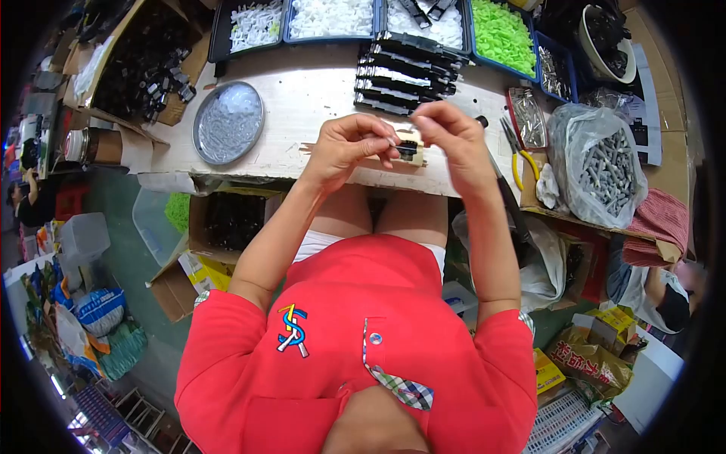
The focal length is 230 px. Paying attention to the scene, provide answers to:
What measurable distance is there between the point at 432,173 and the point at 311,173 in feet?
0.625

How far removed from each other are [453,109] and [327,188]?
16.7 centimetres

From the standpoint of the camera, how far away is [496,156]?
33.4cm

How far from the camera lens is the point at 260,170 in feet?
1.132

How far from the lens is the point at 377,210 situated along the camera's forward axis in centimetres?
55.2

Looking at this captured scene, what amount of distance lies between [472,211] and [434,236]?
221 mm

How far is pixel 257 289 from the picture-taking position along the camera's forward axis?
291mm

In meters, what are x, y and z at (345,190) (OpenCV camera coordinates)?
(-0.021, -0.061, 0.482)

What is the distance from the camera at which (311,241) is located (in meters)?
0.456

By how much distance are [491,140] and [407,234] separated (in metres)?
0.251

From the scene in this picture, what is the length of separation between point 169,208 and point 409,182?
1.247 metres

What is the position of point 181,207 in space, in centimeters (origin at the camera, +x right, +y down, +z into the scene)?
(-88.2, -6.2, 94.1)

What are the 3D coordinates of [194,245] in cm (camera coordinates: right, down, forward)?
(-55.1, 9.0, 65.5)

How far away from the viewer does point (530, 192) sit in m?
0.336

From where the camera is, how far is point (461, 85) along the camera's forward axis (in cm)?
32.0

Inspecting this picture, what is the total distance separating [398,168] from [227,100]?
304 millimetres

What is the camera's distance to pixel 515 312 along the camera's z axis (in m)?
0.230

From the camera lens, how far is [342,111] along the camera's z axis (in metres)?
0.331
